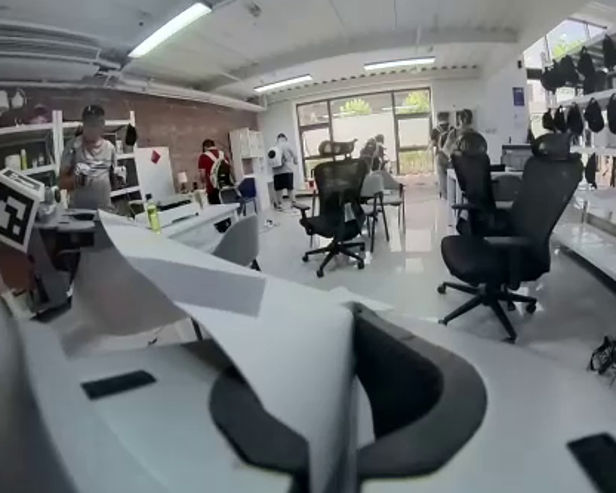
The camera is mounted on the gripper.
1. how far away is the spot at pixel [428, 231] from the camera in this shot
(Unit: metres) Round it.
Maybe 2.51 m.
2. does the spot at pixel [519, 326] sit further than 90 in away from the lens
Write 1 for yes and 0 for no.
0
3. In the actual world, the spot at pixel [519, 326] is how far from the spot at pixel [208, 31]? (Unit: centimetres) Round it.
Around 421 cm, point to point.
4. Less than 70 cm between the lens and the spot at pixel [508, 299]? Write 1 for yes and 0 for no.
0
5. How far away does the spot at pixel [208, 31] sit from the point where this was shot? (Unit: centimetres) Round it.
Maybe 198 cm.
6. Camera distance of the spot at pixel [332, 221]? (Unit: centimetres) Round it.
Depth: 186 cm.
